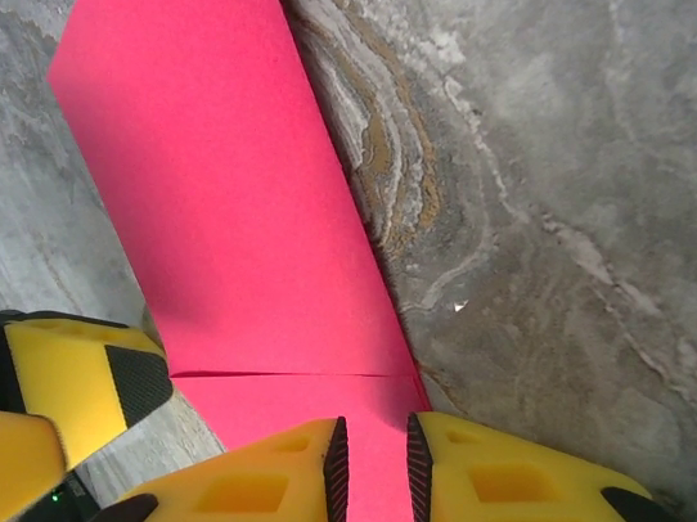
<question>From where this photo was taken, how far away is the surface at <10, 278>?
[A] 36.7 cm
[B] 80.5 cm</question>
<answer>A</answer>
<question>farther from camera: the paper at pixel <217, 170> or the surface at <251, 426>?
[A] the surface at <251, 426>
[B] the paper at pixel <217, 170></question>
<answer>A</answer>
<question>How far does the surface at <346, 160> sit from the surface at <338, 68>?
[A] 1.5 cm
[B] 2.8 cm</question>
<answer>A</answer>
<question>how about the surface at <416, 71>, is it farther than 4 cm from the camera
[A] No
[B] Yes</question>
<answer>B</answer>
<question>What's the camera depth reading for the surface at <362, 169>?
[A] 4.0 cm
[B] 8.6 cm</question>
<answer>B</answer>
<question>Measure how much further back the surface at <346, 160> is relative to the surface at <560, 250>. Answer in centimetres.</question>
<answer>2.4 cm</answer>
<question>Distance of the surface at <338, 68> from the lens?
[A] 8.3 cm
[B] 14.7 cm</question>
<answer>A</answer>
